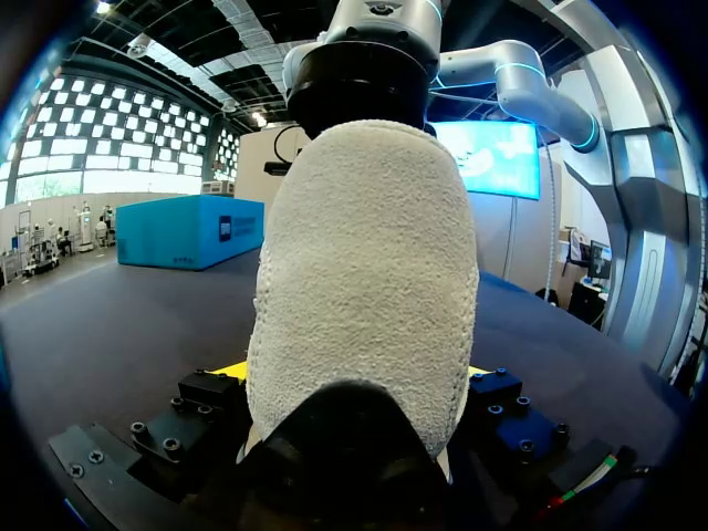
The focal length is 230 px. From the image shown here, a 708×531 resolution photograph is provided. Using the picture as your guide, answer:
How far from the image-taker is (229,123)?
520.8 cm

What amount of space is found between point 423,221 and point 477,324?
0.752 feet

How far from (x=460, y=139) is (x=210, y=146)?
6.372 meters

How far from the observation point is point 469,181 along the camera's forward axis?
5.457ft

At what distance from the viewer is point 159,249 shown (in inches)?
13.96

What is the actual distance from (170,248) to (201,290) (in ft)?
0.575

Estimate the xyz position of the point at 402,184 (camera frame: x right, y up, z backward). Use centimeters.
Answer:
(1.3, 2.3, -5.9)

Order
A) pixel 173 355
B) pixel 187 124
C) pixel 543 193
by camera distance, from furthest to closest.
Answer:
pixel 187 124 → pixel 543 193 → pixel 173 355

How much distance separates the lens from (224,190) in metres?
3.598

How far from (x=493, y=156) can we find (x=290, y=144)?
2.041 meters

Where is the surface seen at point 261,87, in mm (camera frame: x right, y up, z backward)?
(-2205, 4478, -4100)

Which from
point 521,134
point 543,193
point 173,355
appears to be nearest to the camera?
point 173,355

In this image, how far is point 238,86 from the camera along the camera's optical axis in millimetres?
3902

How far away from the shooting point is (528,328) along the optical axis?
22.1cm

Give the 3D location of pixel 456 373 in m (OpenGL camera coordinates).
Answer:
(0.026, -0.026, -0.051)

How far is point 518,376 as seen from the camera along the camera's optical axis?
137 millimetres

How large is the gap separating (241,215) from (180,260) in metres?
0.213

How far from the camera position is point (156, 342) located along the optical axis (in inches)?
5.63

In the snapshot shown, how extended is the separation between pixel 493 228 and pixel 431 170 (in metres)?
2.504

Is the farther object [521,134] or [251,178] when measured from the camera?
[251,178]

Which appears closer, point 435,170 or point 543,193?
point 435,170

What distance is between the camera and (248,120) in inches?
209.03

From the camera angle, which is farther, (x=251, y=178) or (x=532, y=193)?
(x=251, y=178)
